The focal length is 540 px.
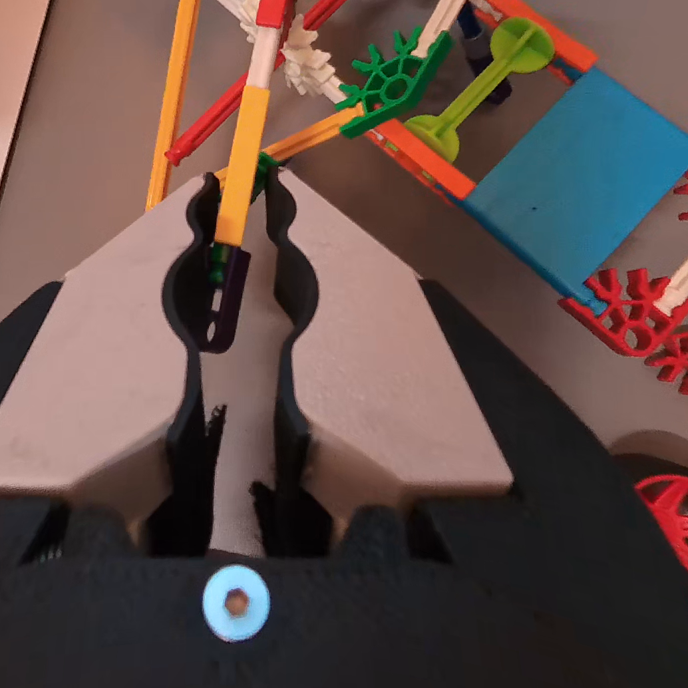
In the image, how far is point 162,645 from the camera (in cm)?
5.1

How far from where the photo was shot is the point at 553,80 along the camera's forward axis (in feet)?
0.732

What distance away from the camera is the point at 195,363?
0.078 m

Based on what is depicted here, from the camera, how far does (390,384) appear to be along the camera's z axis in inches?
3.17

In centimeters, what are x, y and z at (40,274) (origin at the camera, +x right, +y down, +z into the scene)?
(-12.6, -2.8, 20.3)

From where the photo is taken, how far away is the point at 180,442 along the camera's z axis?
0.235ft

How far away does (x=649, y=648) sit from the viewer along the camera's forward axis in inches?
2.48

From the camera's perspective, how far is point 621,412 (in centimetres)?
22.5

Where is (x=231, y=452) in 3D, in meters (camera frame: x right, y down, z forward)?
(-0.044, 0.039, 0.212)

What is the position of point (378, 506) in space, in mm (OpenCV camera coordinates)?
(3, 17, 67)

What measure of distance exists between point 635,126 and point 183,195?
13.0 cm

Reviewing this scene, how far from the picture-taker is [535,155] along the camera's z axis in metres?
0.158

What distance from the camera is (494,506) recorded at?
0.071 meters
